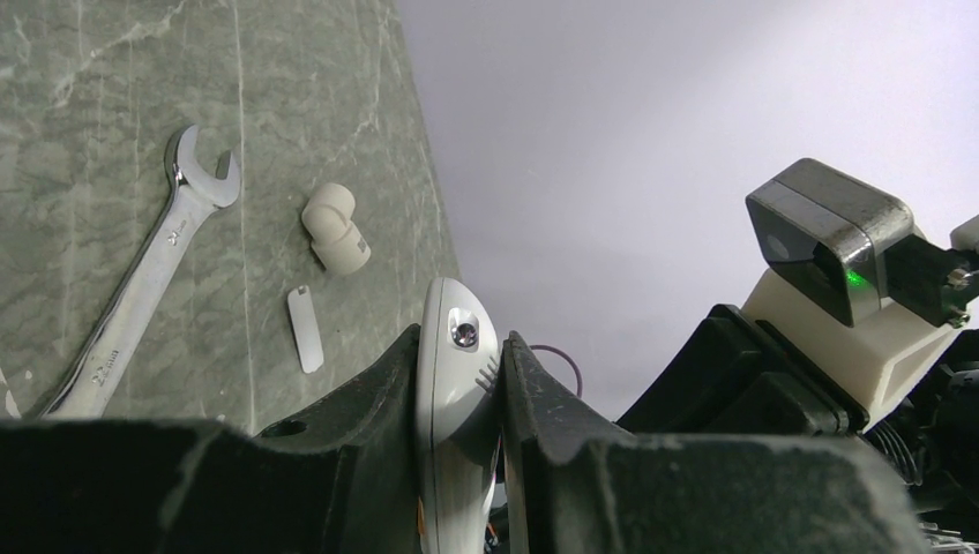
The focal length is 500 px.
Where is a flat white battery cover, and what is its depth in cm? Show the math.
Location: (306, 329)
Endpoints: (296, 289), (314, 370)
Size in pixels = √((314 - 296)² + (370 - 289)²) = 83 px
Real size ≈ 6.0 cm
Depth = focal length × real size / size in pixels = 500 × 6.0 / 83 = 36.1 cm
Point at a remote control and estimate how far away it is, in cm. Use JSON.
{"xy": [454, 394], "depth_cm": 10.5}
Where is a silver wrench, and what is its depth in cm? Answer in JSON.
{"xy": [139, 300], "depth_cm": 23.2}
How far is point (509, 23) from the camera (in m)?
0.704
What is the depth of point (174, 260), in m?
0.256
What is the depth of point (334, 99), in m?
0.469
